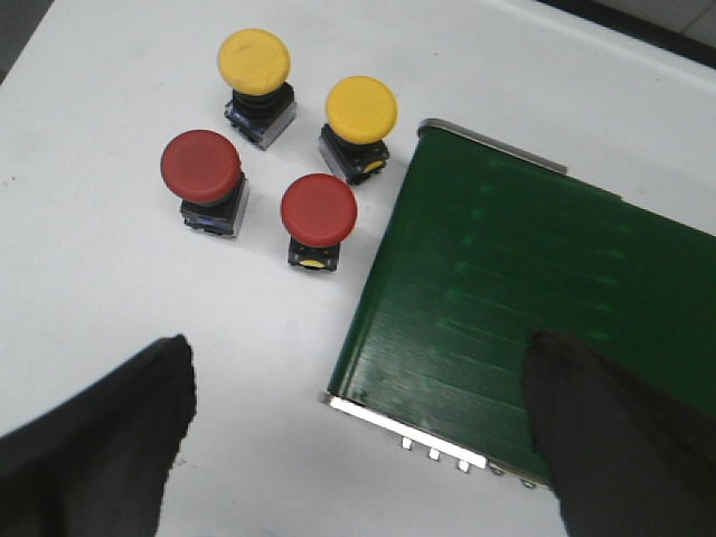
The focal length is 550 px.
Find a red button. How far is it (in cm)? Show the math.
Position in the image: (319, 209)
Endpoints: (281, 210), (356, 210)
Span in pixels = 356 - 281 = 75 px
Actual span ≈ 3.7 cm
Depth = focal length · actual span / span in pixels = 550 · 3.7 / 75 = 27.1 cm
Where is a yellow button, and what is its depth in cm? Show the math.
Position in the image: (254, 58)
Endpoints: (229, 36), (279, 86)
Span in pixels = √((279 - 229)² + (86 - 36)²) = 71 px
Actual span ≈ 3.8 cm
Depth = focal length · actual span / span in pixels = 550 · 3.8 / 71 = 29.4 cm
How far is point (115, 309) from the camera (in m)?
0.322
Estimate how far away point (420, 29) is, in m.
0.393
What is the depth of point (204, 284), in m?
0.330
